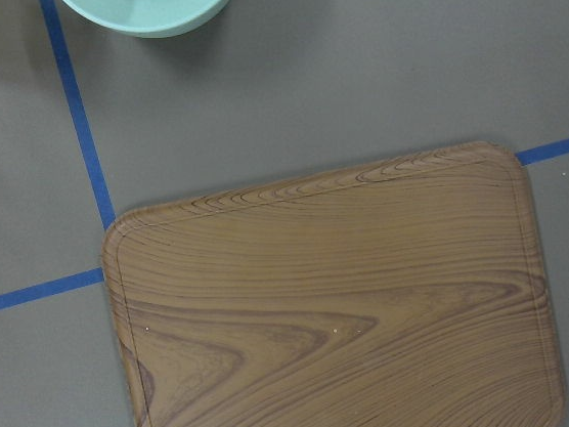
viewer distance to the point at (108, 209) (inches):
13
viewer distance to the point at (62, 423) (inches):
13
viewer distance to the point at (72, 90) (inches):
13
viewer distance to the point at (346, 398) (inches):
13
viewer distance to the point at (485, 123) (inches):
13
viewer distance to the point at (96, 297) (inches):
13
